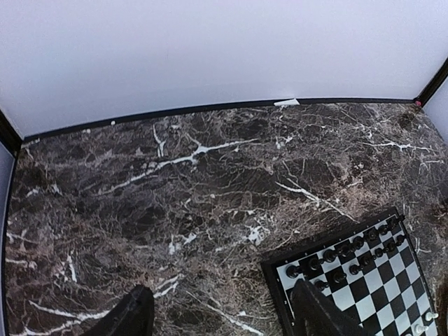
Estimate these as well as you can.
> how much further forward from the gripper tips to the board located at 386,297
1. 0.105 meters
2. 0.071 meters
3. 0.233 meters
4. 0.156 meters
1.
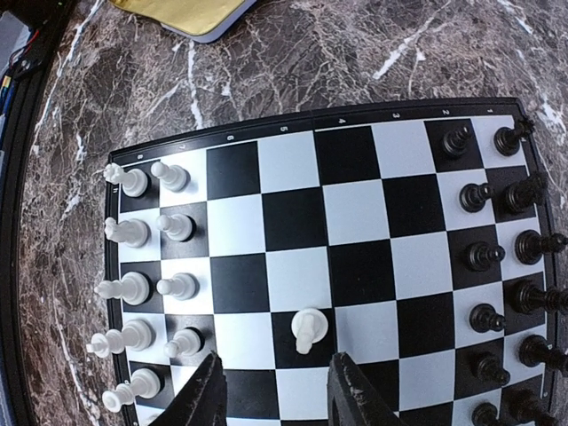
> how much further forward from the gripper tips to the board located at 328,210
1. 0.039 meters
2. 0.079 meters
2.
